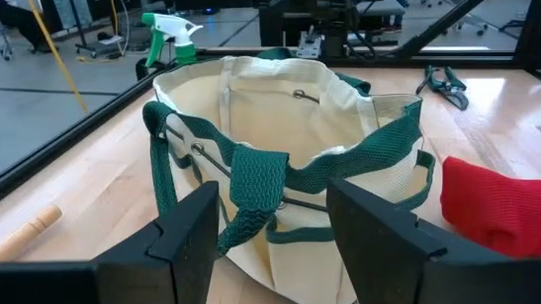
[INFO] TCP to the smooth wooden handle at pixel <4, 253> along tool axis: 0.128 m
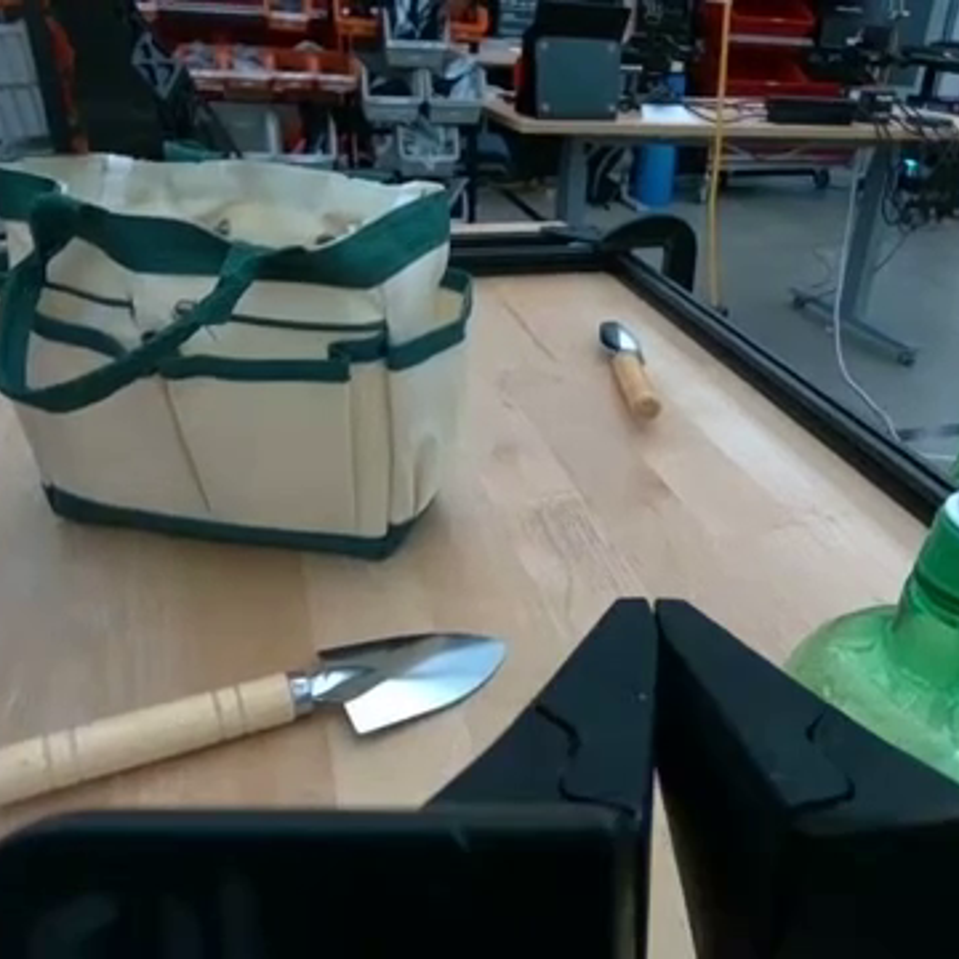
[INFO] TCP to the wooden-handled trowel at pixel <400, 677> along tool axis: 0.173 m
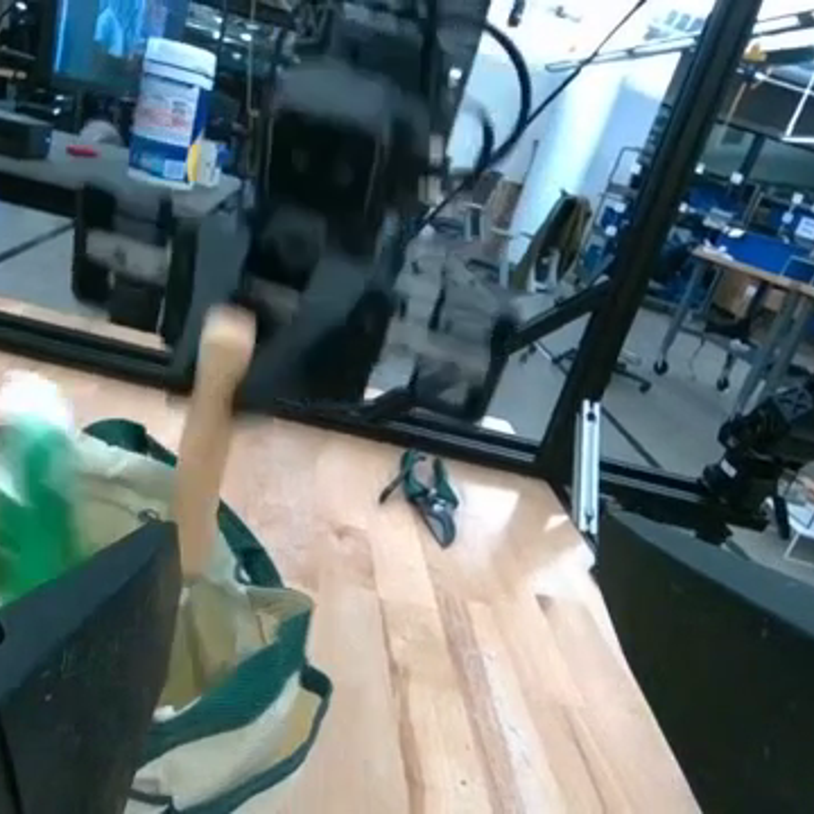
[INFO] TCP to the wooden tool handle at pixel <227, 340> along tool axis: 0.124 m
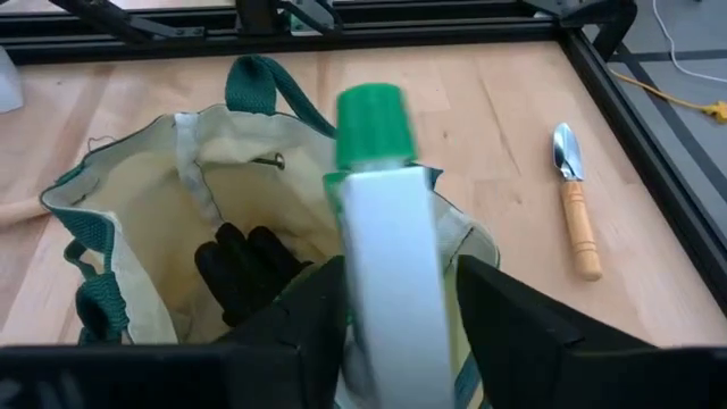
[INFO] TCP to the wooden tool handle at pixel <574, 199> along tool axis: 0.201 m
